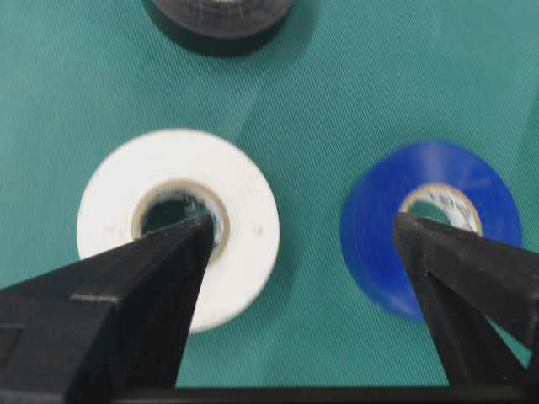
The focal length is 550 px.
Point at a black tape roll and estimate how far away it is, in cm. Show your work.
Position in the image: (208, 27)
Endpoints: (159, 28), (278, 28)
Apparent size = 278 - 159 = 119 px
Physical size ≈ 5.1 cm
Distance = focal length × physical size / apparent size = 550 × 5.1 / 119 = 23.6 cm
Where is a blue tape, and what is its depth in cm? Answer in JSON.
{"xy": [425, 163], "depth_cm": 23.0}
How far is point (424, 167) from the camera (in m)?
0.229
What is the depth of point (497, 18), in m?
0.272
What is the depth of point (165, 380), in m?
0.117
